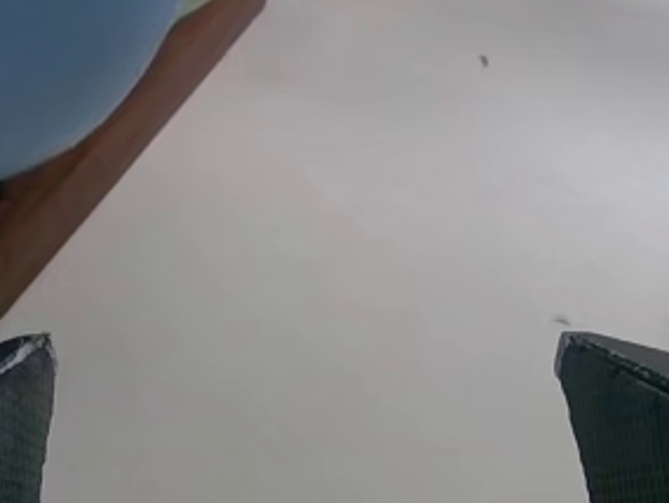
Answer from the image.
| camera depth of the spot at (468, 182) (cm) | 28.7 |
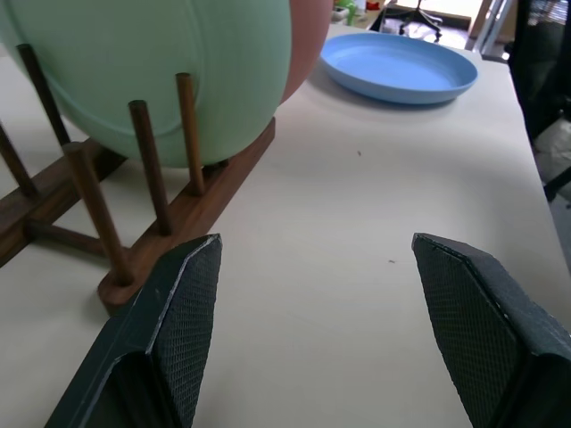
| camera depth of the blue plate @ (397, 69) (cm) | 48.2 |
